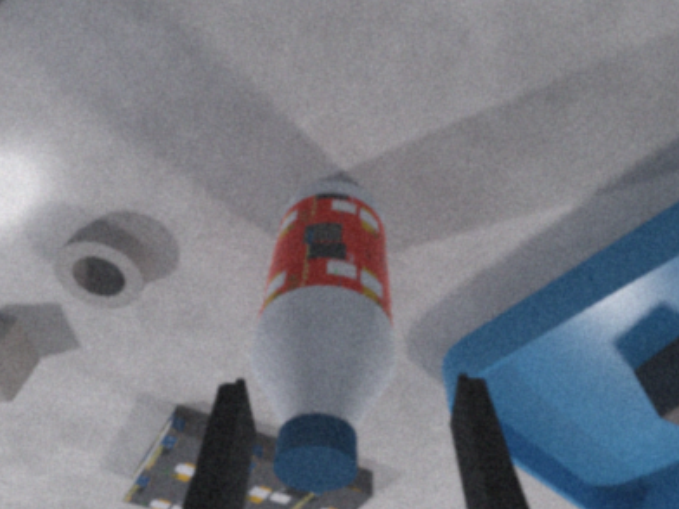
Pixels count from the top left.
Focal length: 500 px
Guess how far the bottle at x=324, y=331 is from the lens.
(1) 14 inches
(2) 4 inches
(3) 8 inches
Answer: (3) 8 inches
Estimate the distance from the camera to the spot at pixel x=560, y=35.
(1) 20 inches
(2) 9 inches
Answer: (2) 9 inches
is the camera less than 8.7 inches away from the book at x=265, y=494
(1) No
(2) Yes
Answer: (1) No
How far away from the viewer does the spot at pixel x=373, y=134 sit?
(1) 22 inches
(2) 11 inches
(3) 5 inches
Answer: (2) 11 inches
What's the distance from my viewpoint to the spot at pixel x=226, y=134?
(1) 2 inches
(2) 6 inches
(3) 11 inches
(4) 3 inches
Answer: (3) 11 inches
